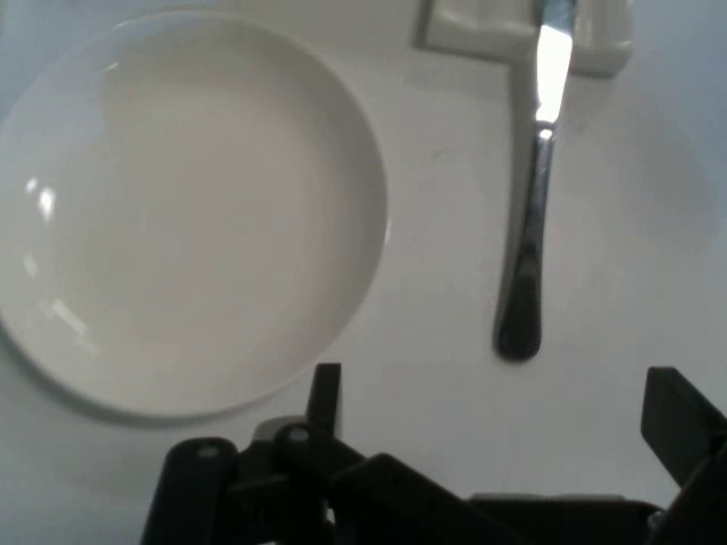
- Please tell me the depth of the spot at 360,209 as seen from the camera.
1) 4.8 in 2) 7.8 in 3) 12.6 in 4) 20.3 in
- 3
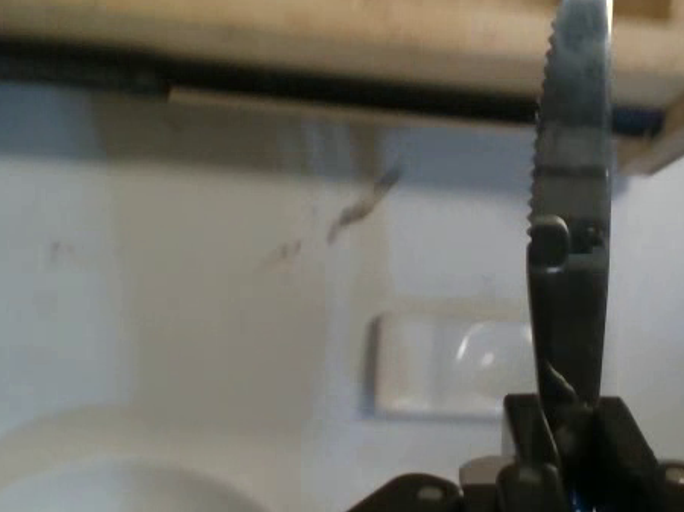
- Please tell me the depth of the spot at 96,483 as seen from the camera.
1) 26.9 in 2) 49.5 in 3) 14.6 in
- 3
